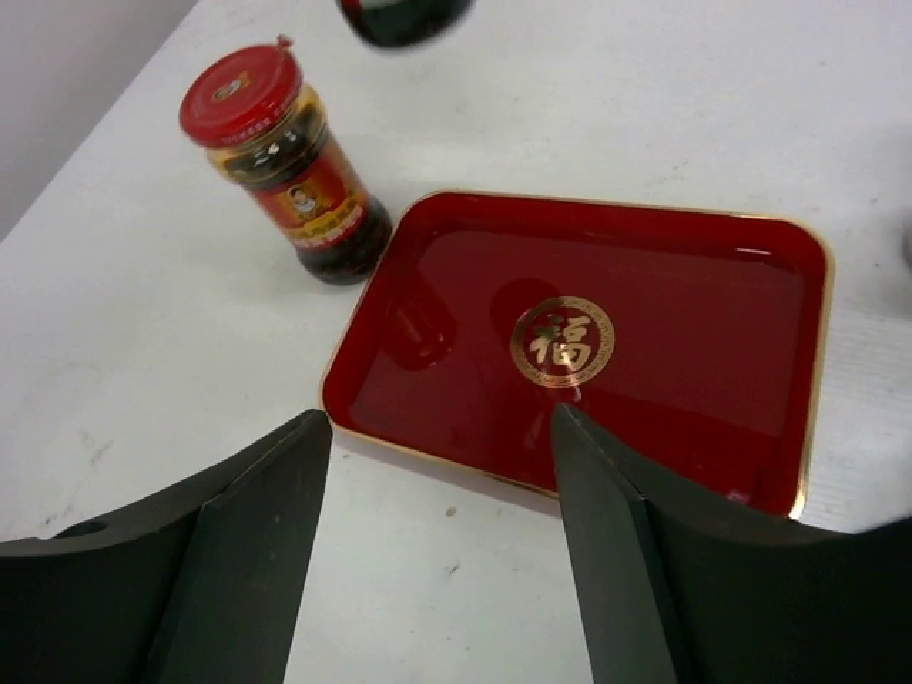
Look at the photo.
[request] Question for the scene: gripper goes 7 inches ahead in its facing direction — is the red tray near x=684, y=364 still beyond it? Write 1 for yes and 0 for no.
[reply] 0
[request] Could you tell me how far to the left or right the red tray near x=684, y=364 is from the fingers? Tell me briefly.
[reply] About 4.7 inches to the right, I think.
